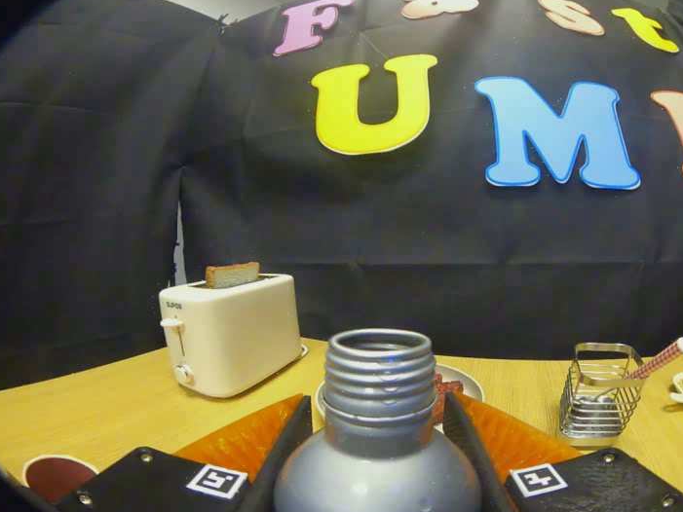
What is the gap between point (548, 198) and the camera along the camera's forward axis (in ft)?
1.620

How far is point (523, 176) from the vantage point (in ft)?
1.689

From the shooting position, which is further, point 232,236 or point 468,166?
point 232,236

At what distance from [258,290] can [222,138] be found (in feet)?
2.334

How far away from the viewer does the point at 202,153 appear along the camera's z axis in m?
0.936

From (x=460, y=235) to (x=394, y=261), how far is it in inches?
5.70

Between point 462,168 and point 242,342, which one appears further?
point 462,168

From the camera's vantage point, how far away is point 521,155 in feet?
1.689

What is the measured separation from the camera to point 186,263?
959 mm

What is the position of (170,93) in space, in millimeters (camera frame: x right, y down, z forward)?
(-672, -717, 939)

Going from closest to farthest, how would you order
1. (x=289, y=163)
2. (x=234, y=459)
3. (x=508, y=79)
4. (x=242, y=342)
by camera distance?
(x=234, y=459) < (x=242, y=342) < (x=508, y=79) < (x=289, y=163)

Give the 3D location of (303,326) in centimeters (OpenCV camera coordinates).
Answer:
(-9.2, 18.9, 73.3)

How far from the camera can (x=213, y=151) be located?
906 mm

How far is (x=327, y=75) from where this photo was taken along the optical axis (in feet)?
2.344

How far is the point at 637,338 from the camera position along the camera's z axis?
394 millimetres

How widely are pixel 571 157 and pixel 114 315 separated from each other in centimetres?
131.0

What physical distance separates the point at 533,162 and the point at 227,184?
30.69 inches

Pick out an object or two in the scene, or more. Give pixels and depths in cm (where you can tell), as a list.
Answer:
- wire holder (599,395)
- silver bottle (378,487): 5.8 cm
- dark red round coaster (56,475)
- wooden table (112,410)
- cream toaster (232,334): 38.1 cm
- white plate (474,391)
